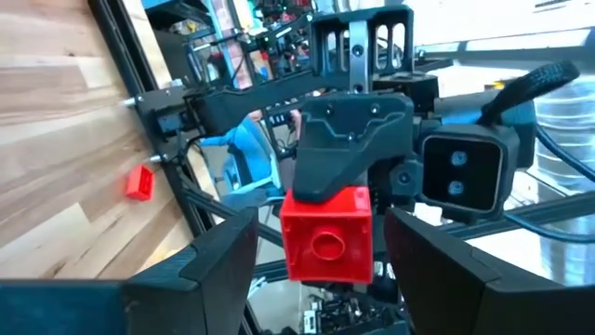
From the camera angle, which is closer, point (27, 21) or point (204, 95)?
point (27, 21)

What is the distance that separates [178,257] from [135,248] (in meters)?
0.444

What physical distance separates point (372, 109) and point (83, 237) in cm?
38.0

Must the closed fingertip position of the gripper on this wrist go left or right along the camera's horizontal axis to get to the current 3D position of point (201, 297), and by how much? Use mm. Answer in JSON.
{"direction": "left", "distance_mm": 29}

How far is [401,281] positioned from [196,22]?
8.520 ft

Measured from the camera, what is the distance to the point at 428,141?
6.95 inches

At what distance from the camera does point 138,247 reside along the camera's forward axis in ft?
1.475

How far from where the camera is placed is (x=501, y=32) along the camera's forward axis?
7.941ft

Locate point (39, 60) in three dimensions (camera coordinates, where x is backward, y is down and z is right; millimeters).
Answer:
(-366, -135, -319)

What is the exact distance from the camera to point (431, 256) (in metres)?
0.076

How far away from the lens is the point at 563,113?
178.6cm

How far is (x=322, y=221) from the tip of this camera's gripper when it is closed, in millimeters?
20

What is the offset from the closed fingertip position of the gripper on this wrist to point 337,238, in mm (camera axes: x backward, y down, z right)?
(-21, 10, 7)

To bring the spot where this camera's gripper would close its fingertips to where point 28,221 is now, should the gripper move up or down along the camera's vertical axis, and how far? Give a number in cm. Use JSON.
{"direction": "down", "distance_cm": 3.4}

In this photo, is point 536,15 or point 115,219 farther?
point 536,15

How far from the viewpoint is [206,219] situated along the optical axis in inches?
25.53

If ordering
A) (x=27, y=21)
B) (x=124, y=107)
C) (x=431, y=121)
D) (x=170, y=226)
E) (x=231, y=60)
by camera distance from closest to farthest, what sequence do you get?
(x=431, y=121), (x=27, y=21), (x=124, y=107), (x=170, y=226), (x=231, y=60)

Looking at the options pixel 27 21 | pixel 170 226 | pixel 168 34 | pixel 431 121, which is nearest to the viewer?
pixel 431 121

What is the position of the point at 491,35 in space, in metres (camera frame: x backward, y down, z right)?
(-2.486, -1.121, 1.601)

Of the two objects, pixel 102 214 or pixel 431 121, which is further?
pixel 102 214

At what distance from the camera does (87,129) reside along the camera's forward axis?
41.2cm

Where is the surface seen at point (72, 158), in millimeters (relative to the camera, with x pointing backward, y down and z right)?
(-375, -15, -286)

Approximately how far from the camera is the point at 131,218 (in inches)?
17.78

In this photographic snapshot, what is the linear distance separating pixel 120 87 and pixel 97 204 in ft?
0.707

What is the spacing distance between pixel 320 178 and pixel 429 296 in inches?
2.96

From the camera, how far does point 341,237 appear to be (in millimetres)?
129

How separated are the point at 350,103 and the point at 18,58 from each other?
39.8 centimetres
